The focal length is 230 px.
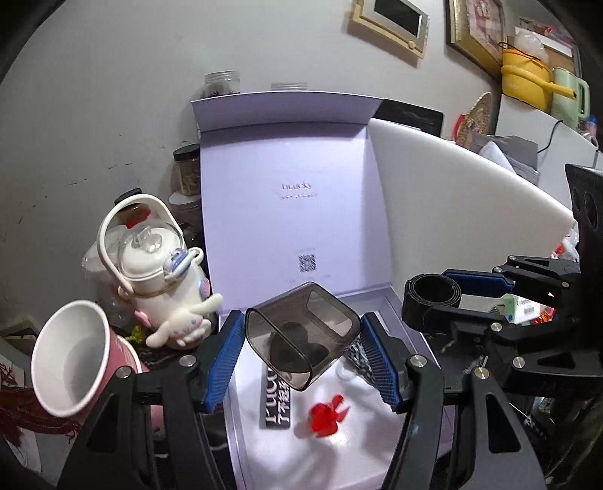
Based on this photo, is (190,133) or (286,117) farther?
(190,133)

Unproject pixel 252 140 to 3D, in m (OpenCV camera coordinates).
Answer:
(-0.058, -0.138, 0.252)

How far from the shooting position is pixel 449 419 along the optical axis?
0.544ft

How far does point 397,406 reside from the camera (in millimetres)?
60

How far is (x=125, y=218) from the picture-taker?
0.318 meters

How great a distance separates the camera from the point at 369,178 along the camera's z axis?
27.9cm

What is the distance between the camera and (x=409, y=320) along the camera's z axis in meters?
0.140

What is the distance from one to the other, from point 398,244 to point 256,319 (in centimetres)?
22.7

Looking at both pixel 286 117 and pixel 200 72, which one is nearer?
pixel 286 117

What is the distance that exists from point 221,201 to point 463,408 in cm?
26.9

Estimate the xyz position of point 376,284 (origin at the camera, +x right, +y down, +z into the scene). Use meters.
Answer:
(0.097, 0.038, 0.285)

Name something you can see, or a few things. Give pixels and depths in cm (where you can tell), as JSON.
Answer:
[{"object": "lilac box", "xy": [376, 467]}, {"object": "smoky plastic tub", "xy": [301, 336], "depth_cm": 9.8}]

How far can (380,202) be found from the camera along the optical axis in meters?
0.282

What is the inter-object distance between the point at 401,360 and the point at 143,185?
0.467 meters

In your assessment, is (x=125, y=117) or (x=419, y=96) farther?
(x=419, y=96)

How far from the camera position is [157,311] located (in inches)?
7.73

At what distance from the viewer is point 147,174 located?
1.129ft

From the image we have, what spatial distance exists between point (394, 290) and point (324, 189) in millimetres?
158
